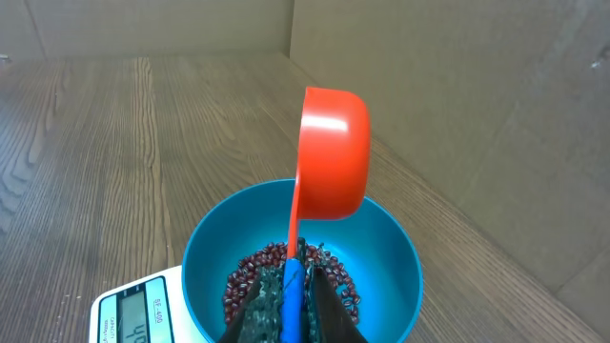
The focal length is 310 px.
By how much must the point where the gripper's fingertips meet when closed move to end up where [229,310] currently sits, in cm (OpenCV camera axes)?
(-5.5, 7.0, 13.6)

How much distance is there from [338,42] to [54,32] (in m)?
0.67

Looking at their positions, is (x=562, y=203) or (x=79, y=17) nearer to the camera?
(x=562, y=203)

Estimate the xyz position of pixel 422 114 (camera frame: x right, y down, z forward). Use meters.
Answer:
(0.184, -0.085, 0.474)

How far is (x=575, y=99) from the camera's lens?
29.5 cm

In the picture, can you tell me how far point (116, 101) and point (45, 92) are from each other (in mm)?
145

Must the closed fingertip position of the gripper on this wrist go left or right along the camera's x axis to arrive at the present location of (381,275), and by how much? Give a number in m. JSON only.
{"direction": "right", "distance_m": 0.067}

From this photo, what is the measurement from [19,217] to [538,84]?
0.59 meters

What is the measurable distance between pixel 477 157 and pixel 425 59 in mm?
162

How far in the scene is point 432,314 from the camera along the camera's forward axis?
30.4 cm

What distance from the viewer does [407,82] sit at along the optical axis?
494 mm

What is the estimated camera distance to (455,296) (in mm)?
322

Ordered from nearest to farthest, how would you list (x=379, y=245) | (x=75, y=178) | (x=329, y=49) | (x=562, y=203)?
(x=379, y=245), (x=562, y=203), (x=75, y=178), (x=329, y=49)

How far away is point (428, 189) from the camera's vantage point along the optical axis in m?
0.47

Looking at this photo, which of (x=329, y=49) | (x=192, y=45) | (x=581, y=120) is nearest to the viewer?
(x=581, y=120)

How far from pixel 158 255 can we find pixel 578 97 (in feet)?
1.47

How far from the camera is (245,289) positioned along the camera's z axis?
0.25 metres

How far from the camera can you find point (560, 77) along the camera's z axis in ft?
0.99

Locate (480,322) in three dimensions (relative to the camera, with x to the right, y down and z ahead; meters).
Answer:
(0.175, 0.150, 0.302)

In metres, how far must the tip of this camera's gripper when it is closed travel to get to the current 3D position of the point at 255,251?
0.20

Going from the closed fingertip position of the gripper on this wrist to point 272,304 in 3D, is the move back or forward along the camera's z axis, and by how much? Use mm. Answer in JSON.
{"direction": "back", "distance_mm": 27}

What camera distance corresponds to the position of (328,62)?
71.3cm

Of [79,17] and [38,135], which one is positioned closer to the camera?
[38,135]

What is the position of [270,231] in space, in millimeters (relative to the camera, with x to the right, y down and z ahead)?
(-31, 59, 300)

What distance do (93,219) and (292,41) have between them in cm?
71.1

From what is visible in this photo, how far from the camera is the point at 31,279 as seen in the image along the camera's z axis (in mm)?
295

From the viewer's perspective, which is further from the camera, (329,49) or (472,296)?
(329,49)
